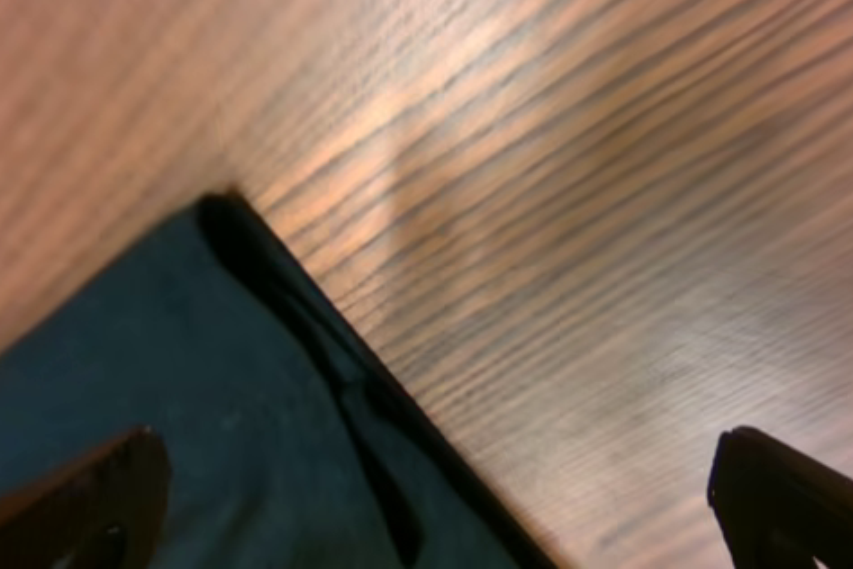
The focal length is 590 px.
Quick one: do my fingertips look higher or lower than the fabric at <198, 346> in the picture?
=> The fingertips are lower in the picture.
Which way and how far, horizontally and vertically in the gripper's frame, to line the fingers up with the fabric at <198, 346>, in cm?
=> You'd move 8.9 cm to the left and 5.2 cm down.
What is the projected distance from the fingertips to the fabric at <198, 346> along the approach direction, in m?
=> Approx. 0.106 m.
